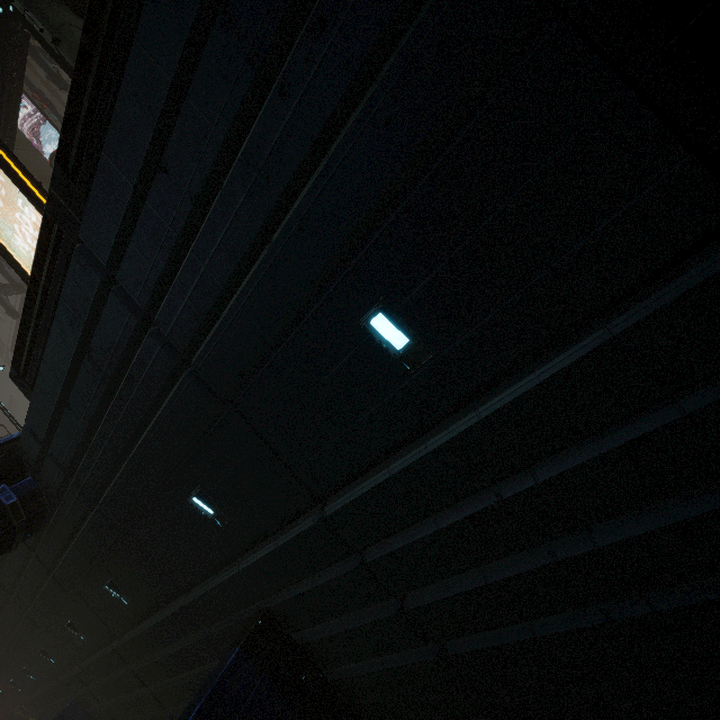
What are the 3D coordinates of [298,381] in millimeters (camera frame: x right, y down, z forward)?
(-889, 318, 5223)

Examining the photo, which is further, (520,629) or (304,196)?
(520,629)

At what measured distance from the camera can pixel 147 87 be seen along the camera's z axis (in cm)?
439

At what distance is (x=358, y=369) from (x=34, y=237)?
3273cm

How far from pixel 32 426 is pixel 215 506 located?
567 cm

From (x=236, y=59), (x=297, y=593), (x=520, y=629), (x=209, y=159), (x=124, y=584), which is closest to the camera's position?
(x=236, y=59)

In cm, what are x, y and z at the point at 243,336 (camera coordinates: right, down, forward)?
(-164, -33, 509)

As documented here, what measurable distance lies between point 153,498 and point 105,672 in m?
10.9

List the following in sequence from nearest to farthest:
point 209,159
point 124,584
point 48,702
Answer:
1. point 209,159
2. point 124,584
3. point 48,702

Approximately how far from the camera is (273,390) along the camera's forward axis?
5480 mm

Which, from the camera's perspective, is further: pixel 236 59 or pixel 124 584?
pixel 124 584

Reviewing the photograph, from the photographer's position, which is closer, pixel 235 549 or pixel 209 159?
pixel 209 159

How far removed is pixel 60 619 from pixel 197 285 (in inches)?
675

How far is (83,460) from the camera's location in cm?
834

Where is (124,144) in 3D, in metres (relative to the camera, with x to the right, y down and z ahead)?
(-3.16, -2.89, 4.82)

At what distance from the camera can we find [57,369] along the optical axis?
7.46 metres

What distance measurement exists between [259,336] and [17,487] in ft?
31.6

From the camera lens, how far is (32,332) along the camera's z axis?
8.28 metres

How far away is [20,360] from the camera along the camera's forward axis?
30.2 ft

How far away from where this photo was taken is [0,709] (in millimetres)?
29344

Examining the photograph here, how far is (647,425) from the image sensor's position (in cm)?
342

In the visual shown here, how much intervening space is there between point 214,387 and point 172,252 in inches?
81.7

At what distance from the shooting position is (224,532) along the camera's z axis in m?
7.32
